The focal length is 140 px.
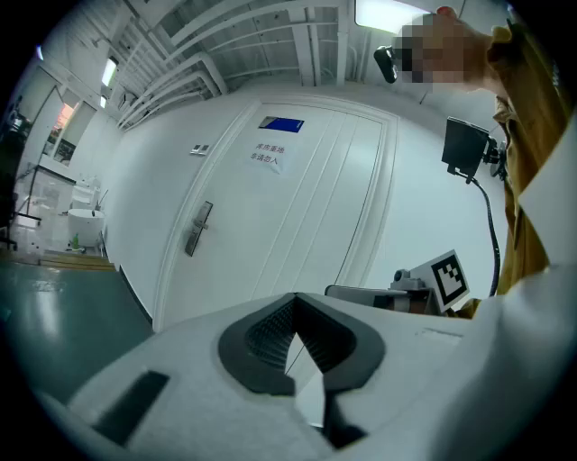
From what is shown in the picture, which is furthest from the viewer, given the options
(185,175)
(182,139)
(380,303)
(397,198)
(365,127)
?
(182,139)

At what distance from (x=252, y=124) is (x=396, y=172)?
95.7cm

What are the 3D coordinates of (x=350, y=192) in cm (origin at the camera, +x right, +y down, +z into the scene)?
(28.7, -18.1, 61.1)

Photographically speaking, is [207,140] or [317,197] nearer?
[317,197]

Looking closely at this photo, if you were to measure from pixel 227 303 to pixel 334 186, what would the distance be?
2.629ft

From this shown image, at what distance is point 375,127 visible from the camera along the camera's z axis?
2.137 feet

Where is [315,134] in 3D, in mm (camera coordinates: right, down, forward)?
(150, -562, 699)

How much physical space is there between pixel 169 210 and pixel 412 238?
4.956 ft

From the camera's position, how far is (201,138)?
86.9 centimetres

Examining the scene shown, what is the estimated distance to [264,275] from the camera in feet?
2.004

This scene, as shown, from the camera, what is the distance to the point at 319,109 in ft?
2.404

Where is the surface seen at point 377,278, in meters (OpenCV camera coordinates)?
(0.384, 0.217, 0.524)

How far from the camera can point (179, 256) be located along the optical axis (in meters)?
0.723

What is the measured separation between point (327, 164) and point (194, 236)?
85.9 cm

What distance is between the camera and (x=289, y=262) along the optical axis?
0.603 m

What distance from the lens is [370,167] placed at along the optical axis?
614 mm

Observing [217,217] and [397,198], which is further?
[217,217]

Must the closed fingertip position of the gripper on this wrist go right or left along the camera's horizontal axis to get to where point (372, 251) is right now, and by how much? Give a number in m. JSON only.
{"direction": "right", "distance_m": 0.360}

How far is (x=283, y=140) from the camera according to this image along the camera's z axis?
72.4cm

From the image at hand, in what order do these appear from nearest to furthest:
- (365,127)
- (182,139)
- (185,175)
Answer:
(365,127) → (185,175) → (182,139)

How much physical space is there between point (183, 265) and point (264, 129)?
1018 millimetres

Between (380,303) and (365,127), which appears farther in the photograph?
(365,127)

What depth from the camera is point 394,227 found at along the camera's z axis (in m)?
0.550

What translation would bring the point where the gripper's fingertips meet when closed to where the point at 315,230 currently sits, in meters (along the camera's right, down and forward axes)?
(0.108, -0.052, 0.499)

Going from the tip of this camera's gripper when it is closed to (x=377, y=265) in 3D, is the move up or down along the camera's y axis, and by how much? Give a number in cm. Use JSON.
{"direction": "down", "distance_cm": 10.5}

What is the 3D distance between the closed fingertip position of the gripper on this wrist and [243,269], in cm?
59.3

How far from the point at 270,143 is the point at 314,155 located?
0.278 meters
